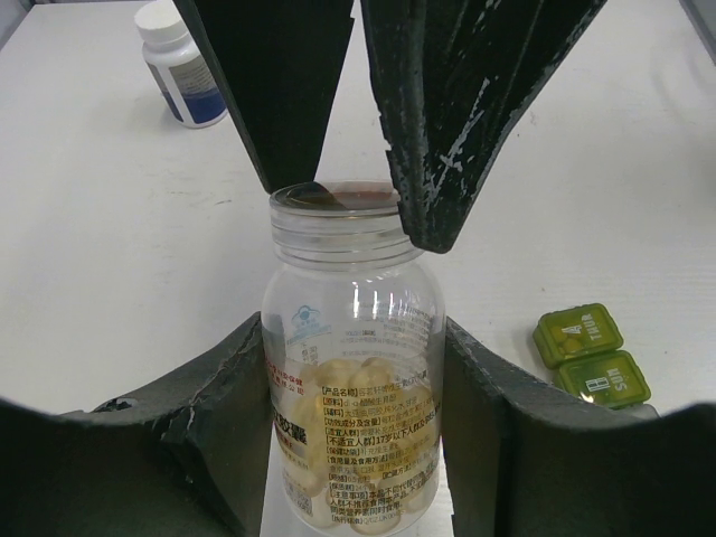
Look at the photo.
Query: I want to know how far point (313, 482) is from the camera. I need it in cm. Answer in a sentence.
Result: Its depth is about 11.3 cm.
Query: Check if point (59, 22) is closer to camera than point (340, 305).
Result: no
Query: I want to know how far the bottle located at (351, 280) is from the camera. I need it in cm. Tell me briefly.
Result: 10.4 cm or so.
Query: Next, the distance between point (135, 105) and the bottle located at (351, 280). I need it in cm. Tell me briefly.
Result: Around 39.2 cm.
